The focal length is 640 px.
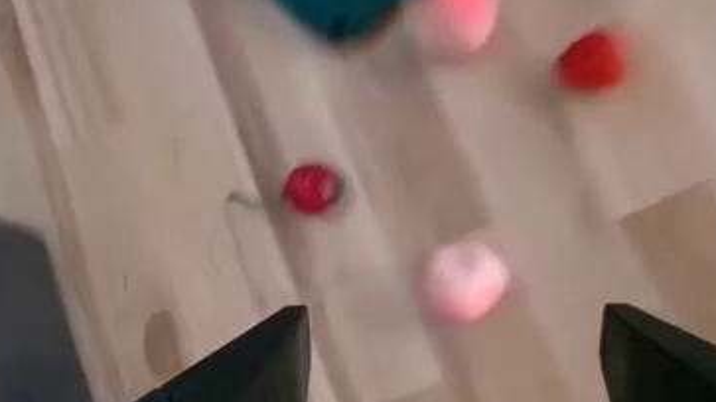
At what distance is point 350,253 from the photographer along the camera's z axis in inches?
10.60

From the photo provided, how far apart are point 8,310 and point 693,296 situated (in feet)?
0.933

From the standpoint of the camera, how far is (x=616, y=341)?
3.75 inches

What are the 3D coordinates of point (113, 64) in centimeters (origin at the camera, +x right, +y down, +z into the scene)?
(-11.7, -6.6, 31.9)

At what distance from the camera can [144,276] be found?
29.2 cm

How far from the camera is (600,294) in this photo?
0.239 metres

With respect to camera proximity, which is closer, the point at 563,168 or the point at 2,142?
the point at 563,168

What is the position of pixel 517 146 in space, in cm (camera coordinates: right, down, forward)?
(6.6, -2.2, 25.8)

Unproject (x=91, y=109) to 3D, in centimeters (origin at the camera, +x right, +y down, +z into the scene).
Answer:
(-12.7, -4.4, 31.7)

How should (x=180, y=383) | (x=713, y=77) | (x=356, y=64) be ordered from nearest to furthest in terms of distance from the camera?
(x=180, y=383) → (x=713, y=77) → (x=356, y=64)

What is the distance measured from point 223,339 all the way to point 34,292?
0.292 ft

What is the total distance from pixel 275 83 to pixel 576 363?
176 mm

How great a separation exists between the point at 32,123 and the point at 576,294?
0.268m

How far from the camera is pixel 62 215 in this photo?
0.310 meters

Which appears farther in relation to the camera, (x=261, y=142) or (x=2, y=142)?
(x=2, y=142)

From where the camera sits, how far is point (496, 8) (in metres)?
0.272

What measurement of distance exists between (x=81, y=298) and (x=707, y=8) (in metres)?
0.297

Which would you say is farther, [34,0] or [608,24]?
[34,0]

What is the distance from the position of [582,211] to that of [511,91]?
58mm

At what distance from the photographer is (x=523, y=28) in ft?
0.876

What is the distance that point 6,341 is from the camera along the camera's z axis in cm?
28.7

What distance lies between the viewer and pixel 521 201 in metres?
0.254

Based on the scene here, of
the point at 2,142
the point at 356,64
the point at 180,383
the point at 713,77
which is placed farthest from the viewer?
the point at 2,142
